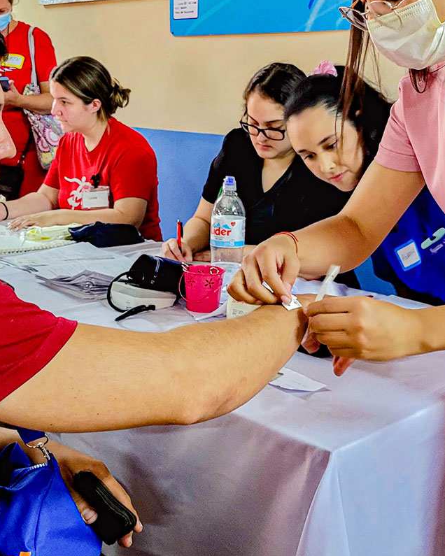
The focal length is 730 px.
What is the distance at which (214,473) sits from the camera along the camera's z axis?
1198 millimetres

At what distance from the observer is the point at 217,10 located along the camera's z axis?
338 centimetres

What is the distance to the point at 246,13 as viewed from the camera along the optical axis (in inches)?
127

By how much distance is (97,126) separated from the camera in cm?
288

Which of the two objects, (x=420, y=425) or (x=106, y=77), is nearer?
(x=420, y=425)

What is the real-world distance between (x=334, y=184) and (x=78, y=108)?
119 centimetres

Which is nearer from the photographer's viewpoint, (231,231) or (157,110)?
(231,231)

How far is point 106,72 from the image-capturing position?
287cm

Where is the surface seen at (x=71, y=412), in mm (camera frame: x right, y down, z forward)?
(-154, 138, 747)

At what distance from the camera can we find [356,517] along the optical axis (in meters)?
1.07

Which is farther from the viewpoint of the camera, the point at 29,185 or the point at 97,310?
the point at 29,185

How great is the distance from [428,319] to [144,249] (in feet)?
4.71

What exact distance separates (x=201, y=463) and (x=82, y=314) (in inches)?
20.2

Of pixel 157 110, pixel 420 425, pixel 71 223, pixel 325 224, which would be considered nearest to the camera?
pixel 420 425

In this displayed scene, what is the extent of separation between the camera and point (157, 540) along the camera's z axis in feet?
4.34

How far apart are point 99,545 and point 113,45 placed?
3512 millimetres

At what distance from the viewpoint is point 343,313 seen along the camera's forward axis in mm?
1085

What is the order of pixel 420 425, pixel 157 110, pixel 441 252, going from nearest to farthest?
pixel 420 425 → pixel 441 252 → pixel 157 110

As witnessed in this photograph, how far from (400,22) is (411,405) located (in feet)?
2.00

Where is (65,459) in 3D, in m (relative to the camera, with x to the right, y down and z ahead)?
(-0.26, 0.30, 1.21)

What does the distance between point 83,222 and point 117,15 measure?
1.90 metres

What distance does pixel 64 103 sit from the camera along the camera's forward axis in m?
2.82

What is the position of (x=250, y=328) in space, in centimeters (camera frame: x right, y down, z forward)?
(4, 7, 102)
